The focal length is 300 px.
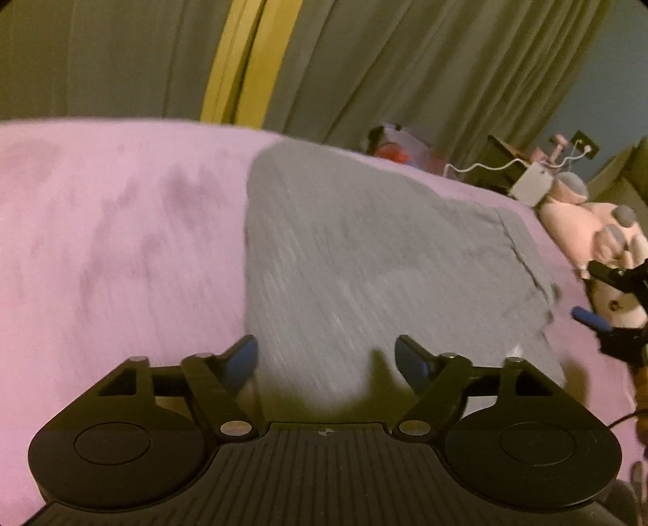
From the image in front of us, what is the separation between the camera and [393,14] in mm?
762

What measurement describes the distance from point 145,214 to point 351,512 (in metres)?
0.270

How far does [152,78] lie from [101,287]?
3.082 feet

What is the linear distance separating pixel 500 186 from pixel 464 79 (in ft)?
1.652

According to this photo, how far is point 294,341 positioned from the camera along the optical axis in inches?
6.98

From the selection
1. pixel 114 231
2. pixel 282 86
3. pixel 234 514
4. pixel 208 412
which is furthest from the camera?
pixel 282 86

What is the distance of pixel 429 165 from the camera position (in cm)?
114.8

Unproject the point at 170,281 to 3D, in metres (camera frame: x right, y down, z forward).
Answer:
(-0.119, 0.012, 0.206)

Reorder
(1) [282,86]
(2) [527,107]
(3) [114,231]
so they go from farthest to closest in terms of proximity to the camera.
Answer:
1. (2) [527,107]
2. (1) [282,86]
3. (3) [114,231]

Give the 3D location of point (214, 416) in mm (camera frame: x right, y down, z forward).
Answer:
(-28, 37, 63)

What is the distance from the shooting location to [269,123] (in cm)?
99.2

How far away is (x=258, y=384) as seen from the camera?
0.154 meters

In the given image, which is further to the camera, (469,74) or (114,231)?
(469,74)

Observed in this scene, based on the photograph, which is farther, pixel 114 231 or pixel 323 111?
pixel 323 111

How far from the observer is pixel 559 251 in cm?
56.1

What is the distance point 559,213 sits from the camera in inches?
22.75

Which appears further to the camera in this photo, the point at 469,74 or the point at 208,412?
the point at 469,74

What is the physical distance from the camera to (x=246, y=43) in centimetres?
75.3

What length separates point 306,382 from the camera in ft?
0.533

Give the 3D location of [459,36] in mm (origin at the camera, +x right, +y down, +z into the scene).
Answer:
(528, -919, 850)

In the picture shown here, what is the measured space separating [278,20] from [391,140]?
2.132 feet

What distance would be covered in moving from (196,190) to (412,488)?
0.293 metres

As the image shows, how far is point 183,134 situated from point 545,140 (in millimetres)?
1614
